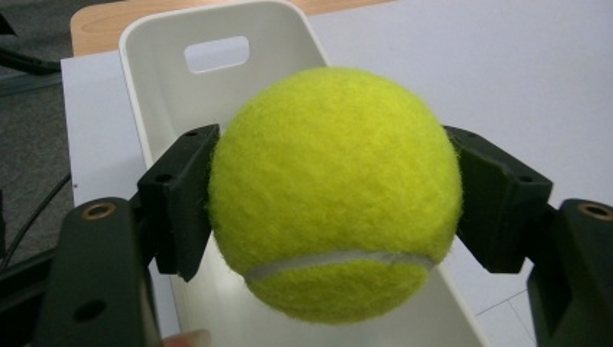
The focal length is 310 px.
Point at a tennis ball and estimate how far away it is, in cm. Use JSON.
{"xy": [334, 187], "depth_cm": 5.2}
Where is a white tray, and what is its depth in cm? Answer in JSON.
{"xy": [184, 99], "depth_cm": 21.5}
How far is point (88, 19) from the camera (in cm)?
32.5
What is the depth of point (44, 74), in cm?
107.1
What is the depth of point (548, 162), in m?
0.264
